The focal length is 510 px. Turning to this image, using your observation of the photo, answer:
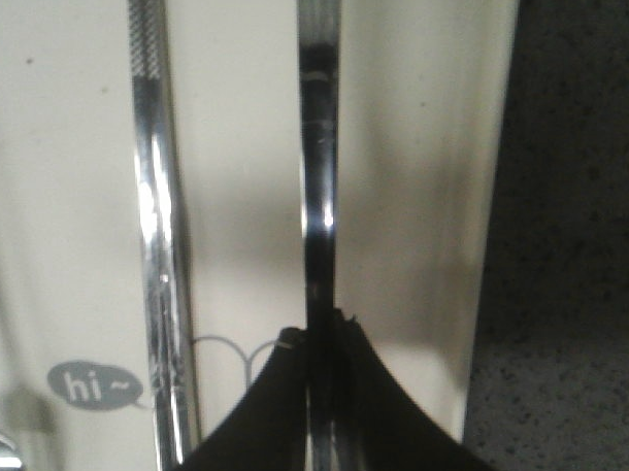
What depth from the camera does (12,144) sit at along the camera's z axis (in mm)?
142

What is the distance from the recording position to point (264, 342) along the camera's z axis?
0.152 metres

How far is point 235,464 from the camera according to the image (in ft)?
0.217

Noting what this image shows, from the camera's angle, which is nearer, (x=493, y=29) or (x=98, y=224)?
(x=493, y=29)

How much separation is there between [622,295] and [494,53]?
0.073m

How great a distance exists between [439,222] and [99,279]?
0.100 metres

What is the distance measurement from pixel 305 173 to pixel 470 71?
2.23 inches

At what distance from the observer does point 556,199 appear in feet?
0.428

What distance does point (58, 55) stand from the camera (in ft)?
0.437

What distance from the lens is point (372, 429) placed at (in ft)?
0.243

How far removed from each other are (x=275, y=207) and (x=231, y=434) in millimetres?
74

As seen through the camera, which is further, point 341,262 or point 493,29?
point 341,262

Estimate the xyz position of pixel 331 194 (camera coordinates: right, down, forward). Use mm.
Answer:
(3, -8, 94)

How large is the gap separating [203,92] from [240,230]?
0.125 ft

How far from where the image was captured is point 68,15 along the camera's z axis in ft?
0.426

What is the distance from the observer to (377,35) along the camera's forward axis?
0.122 meters

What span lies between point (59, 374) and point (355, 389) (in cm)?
12.0

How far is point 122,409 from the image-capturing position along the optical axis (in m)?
0.165

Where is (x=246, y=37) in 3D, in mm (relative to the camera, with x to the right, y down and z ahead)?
(-17, -49, 126)

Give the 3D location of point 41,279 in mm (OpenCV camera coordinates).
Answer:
(-82, 13, 154)
